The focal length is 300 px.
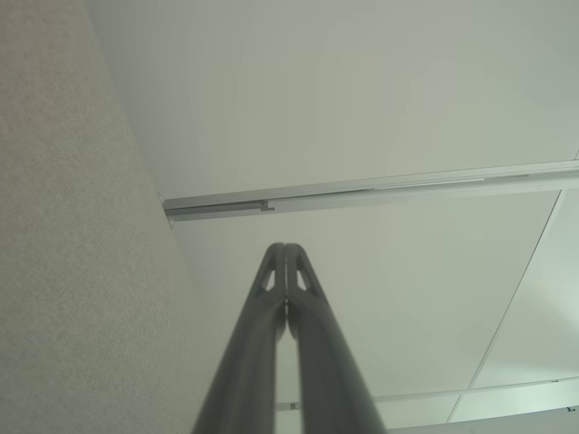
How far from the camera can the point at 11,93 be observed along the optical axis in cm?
17.9

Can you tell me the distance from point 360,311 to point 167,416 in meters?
0.58

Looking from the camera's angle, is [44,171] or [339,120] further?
[339,120]

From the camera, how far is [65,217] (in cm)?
21.7

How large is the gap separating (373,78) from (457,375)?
1083 mm

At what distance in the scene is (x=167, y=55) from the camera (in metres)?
0.45

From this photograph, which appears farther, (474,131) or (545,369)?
(545,369)

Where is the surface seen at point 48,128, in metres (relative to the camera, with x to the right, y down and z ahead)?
(-0.177, -0.065, 0.210)

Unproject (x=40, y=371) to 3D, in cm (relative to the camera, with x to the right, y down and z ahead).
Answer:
(-15.6, 9.7, 18.0)

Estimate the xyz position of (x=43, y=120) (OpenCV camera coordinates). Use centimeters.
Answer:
(-17.7, -6.9, 20.5)

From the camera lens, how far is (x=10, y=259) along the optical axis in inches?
6.65

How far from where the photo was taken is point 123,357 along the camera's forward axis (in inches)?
10.54

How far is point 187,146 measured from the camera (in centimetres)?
53.7

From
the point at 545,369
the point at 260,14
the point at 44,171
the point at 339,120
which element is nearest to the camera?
the point at 44,171

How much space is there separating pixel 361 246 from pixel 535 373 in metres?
0.96

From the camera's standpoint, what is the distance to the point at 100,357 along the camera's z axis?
0.24 m

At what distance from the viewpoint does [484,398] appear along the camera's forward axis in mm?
1137

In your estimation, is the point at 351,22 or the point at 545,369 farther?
the point at 545,369

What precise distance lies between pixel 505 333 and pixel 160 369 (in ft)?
3.30

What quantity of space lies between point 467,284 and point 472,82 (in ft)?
1.72

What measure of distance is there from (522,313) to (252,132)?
3.010 ft

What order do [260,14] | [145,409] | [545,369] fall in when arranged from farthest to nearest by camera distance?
1. [545,369]
2. [260,14]
3. [145,409]

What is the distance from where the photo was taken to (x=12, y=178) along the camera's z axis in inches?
6.91
